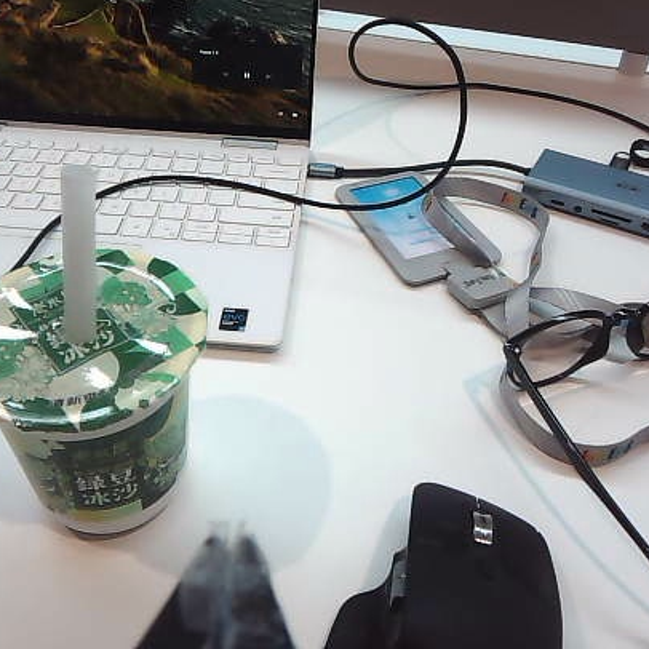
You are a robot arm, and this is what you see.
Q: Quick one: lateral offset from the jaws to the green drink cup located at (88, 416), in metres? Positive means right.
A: -0.057
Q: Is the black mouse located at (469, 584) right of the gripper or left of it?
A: right
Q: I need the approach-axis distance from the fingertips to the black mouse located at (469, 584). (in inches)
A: 3.5
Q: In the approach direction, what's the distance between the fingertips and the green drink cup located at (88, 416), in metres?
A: 0.106
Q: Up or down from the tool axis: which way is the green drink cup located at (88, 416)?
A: down
